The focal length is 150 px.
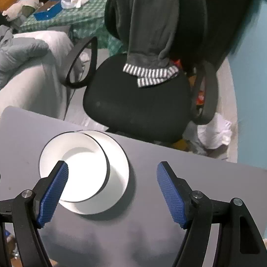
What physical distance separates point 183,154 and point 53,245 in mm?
404

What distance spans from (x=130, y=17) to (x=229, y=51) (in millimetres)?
694

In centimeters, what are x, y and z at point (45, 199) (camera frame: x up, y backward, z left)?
(-4.0, -7.2, 5.0)

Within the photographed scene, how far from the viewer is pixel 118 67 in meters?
0.66

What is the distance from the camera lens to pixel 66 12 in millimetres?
968

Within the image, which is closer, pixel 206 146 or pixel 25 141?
pixel 25 141

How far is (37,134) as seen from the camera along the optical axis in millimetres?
345

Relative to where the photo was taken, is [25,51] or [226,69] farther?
[226,69]

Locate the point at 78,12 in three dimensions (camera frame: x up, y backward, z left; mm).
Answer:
(1087, -964, 456)

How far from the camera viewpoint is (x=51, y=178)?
8.8 centimetres

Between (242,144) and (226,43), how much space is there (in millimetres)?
614

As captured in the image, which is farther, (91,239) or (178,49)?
(178,49)

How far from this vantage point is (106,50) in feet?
4.16

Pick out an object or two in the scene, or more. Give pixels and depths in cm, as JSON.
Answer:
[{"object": "plate", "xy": [119, 162], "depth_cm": 29.0}]

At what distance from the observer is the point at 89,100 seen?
2.026 ft

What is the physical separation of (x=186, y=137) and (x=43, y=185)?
2.686ft

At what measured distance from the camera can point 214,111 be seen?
44.4 centimetres

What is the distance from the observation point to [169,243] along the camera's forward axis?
0.930 feet
